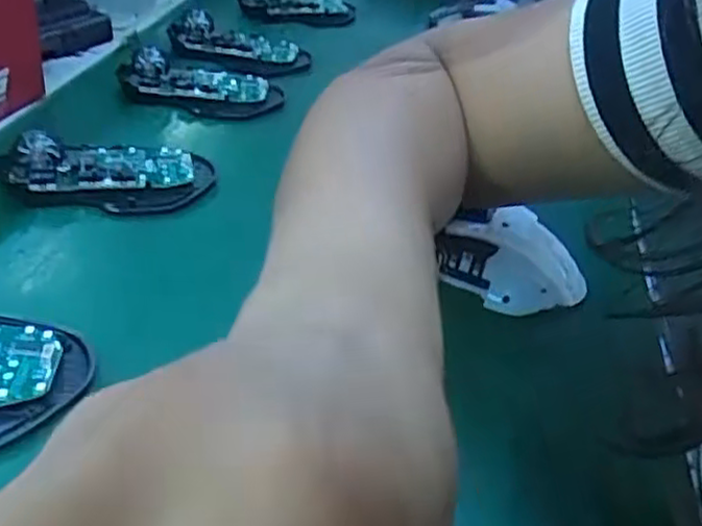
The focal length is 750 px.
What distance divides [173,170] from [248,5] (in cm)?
32.8

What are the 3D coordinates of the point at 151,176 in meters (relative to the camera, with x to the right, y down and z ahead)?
(-0.115, -0.050, 0.429)

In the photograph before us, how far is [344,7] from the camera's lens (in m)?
0.750

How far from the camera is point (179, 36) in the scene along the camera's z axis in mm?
615

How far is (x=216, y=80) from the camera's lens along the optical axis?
21.82 inches

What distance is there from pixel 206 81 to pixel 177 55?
70 millimetres

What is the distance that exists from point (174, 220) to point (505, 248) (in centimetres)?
18.5

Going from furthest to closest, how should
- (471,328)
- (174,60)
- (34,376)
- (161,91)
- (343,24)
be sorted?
1. (343,24)
2. (174,60)
3. (161,91)
4. (471,328)
5. (34,376)

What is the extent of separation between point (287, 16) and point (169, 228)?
363 mm

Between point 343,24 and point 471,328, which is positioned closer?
point 471,328

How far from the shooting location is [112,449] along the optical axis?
9.8 cm

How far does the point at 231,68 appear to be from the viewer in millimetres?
584

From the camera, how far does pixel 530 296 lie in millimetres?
383

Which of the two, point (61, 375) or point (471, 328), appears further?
point (471, 328)

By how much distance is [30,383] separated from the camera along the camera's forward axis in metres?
0.292

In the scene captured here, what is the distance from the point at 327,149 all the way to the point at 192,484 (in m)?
0.249

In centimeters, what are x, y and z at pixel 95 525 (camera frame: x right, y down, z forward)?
(-3.2, 3.3, 9.2)

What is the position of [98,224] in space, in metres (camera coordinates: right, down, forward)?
(-0.137, -0.021, 0.405)

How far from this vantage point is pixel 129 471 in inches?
3.77

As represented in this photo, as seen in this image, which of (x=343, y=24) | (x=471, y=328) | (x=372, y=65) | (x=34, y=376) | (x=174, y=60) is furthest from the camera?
(x=343, y=24)

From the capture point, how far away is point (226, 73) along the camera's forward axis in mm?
566

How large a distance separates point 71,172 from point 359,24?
406 millimetres

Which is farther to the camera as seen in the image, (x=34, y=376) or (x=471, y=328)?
(x=471, y=328)
